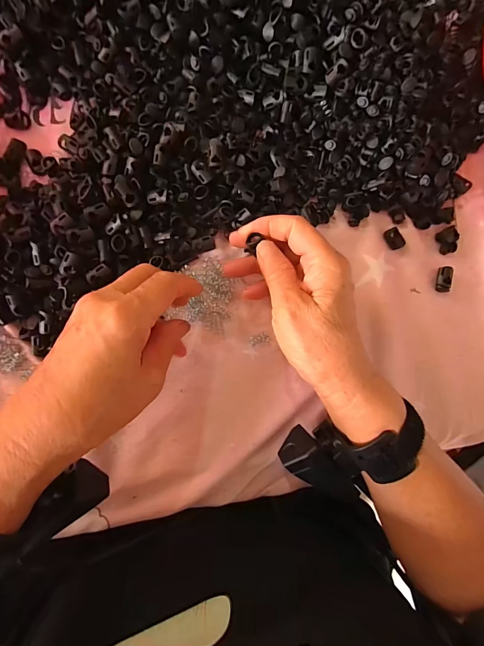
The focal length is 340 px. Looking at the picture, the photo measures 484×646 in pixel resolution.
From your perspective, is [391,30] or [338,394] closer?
[338,394]

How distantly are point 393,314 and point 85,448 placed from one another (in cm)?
26.0

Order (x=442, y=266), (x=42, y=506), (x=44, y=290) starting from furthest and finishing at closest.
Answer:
(x=442, y=266) > (x=44, y=290) > (x=42, y=506)

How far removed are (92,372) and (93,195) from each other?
157 millimetres

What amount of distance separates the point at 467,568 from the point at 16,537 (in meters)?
0.291

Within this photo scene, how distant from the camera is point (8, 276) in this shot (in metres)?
0.273

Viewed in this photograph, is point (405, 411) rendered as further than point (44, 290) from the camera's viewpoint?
No

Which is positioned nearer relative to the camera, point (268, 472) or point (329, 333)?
point (329, 333)

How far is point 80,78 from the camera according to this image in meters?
0.303

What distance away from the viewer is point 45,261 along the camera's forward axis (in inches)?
10.75

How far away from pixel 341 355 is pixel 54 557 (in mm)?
311

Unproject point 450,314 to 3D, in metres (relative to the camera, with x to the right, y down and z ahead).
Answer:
(0.192, -0.008, 0.305)

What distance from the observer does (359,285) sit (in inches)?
11.93

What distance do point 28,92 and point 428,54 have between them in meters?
0.346

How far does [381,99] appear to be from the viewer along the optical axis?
0.279m

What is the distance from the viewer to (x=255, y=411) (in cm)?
28.3

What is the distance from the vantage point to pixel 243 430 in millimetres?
281

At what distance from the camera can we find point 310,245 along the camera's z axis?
22.6 cm

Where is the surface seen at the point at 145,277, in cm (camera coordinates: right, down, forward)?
(-6.4, -3.0, 22.4)

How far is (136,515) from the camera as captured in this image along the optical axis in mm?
288

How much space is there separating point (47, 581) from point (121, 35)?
0.477m

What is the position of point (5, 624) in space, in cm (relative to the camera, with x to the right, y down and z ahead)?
(-21.1, 26.9, 30.2)

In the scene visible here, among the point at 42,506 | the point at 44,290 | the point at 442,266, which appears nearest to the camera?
the point at 42,506
